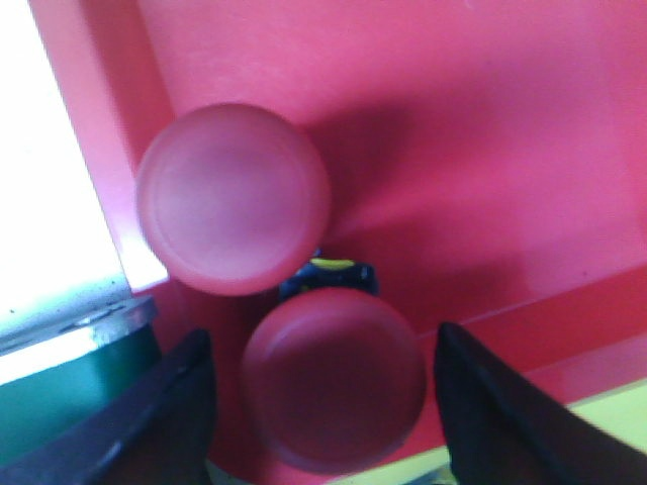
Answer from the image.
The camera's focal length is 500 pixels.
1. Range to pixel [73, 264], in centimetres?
17.3 cm
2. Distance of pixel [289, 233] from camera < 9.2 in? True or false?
true
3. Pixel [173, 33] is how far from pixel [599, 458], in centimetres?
16.5 cm
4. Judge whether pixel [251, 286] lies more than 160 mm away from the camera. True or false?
false
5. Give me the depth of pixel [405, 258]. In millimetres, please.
178 mm
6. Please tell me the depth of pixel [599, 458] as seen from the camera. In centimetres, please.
6.5 cm
